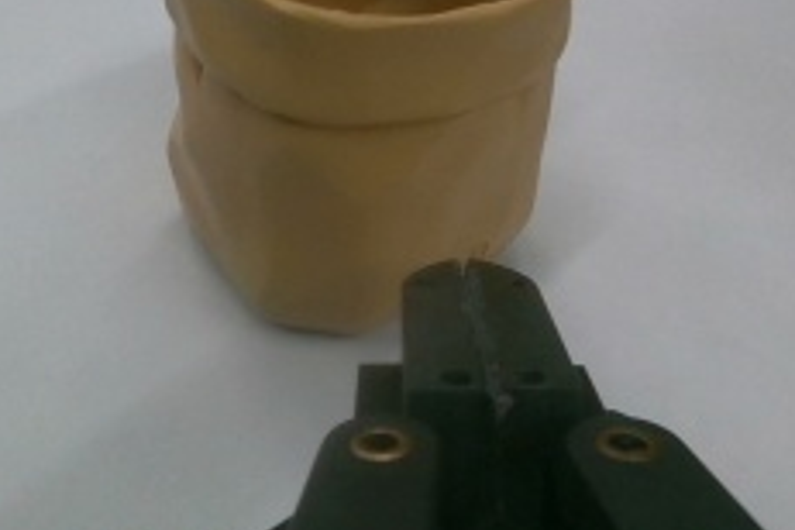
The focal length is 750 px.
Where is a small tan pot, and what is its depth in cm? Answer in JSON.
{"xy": [366, 49], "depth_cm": 11.4}
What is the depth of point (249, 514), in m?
0.138
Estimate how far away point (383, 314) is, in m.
0.165
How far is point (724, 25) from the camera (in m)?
0.311
